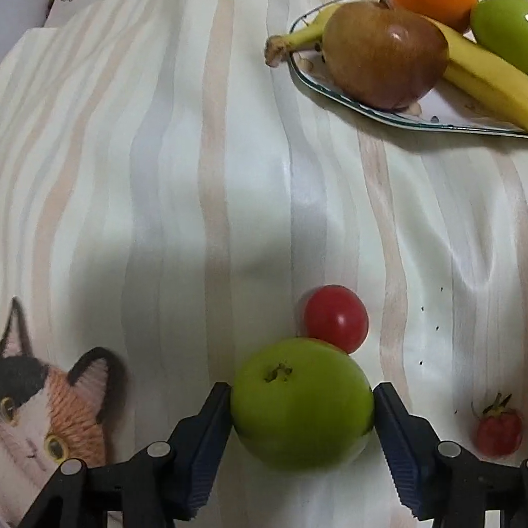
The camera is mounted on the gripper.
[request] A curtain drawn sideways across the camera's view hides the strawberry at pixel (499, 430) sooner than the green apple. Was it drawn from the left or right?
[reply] right
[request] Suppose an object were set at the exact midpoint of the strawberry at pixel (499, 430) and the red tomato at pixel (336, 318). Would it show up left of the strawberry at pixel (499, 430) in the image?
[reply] yes
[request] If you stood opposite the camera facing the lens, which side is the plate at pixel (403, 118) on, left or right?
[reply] left
